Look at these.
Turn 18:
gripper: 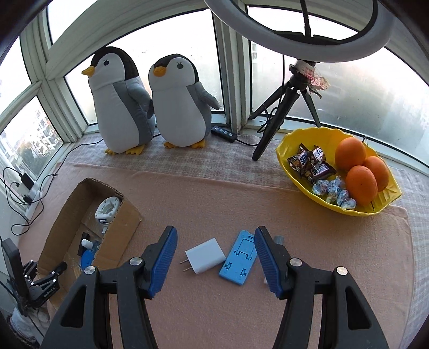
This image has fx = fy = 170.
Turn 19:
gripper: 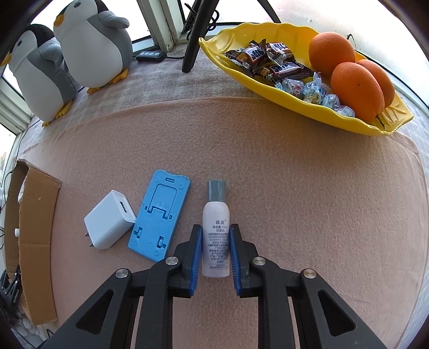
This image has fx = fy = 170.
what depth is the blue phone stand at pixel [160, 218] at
13.0 centimetres.
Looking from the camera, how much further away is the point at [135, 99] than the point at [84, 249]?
5.1 centimetres.
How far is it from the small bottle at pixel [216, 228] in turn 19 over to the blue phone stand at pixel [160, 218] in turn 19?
5.1 centimetres.
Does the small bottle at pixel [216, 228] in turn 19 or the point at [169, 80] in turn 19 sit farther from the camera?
The point at [169, 80] in turn 19.
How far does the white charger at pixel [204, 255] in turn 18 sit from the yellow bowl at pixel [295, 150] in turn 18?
25.6 centimetres.
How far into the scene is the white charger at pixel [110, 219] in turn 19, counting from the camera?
11.8 centimetres.
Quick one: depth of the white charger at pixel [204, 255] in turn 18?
20.9 centimetres.
